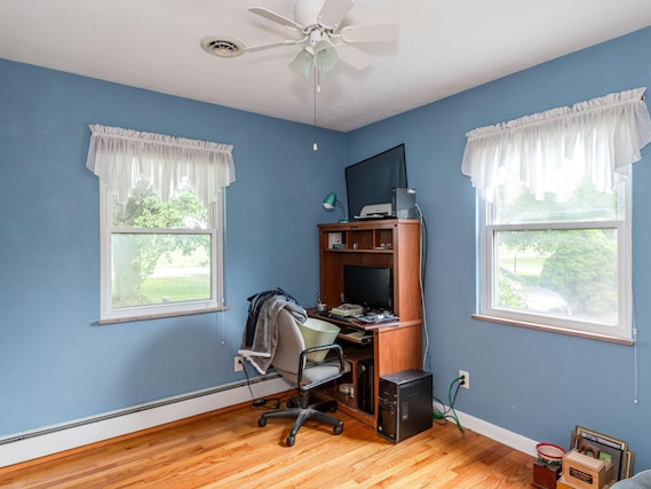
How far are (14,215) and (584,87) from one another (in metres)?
3.52

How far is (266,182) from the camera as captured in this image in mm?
3554

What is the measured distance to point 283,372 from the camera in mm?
2831

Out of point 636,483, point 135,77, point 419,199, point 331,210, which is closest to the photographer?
point 636,483

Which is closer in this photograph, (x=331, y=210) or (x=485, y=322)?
(x=485, y=322)

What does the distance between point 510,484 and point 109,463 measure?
7.88ft

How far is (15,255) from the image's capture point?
246 centimetres

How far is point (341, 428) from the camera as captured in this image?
9.39 ft

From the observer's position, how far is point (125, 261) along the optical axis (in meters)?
2.88

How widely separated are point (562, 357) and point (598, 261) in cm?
62

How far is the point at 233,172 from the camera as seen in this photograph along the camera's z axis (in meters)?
3.33

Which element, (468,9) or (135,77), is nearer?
(468,9)

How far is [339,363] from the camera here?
294 centimetres

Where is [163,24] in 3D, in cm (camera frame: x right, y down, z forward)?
(-85, -114, 207)

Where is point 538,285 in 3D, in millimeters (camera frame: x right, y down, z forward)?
(1394, 270, 2646)

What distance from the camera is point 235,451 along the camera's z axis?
262cm

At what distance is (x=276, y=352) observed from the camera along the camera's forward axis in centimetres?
281

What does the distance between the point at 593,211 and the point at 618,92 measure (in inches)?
26.0

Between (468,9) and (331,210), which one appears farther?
(331,210)

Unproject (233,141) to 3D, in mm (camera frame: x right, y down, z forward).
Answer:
(-777, -871, 3373)

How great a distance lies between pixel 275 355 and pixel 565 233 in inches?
80.9

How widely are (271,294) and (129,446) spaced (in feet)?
4.54

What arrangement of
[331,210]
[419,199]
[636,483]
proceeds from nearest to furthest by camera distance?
[636,483], [419,199], [331,210]
